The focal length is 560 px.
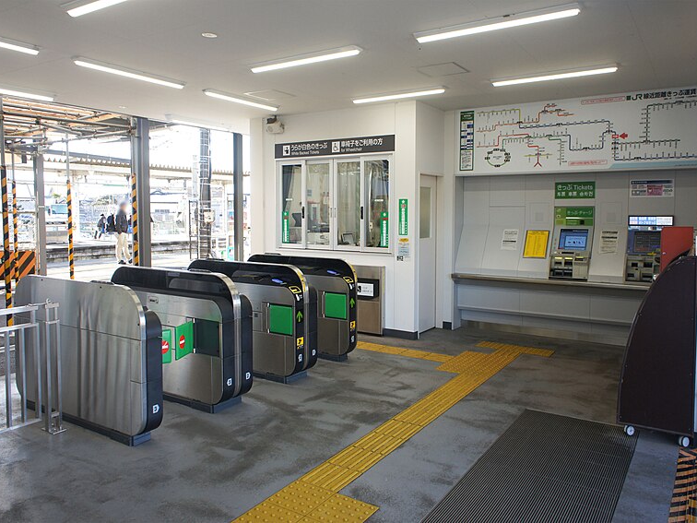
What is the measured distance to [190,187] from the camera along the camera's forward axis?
1163cm

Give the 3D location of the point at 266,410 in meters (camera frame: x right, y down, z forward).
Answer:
(-0.71, 1.30, 4.91)

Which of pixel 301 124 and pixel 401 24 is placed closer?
pixel 401 24

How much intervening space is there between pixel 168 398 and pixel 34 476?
1576 mm

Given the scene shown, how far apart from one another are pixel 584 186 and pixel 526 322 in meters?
2.03

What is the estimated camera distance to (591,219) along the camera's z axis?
7464 millimetres

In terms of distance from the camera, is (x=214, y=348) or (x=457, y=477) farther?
(x=214, y=348)

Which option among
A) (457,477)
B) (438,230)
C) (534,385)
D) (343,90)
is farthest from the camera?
(438,230)

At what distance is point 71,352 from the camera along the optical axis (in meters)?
4.51

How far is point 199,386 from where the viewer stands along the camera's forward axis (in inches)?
193

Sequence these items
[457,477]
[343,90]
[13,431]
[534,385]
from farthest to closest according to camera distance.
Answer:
[343,90] > [534,385] > [13,431] > [457,477]

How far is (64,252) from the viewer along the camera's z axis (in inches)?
666

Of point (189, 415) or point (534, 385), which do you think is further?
point (534, 385)

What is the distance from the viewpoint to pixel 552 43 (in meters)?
4.95

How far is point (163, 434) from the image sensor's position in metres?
4.33

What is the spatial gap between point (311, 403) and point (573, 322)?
4.27 meters

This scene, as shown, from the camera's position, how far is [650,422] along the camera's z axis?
4181 mm

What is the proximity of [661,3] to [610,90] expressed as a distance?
2.91 m

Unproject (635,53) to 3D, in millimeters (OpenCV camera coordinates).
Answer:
(2707, -1955, 5237)

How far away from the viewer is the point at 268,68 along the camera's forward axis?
19.0ft

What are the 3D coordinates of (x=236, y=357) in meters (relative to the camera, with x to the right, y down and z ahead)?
(-0.97, 0.83, 4.86)

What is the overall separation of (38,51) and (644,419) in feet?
20.0

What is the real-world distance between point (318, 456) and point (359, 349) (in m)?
3.21
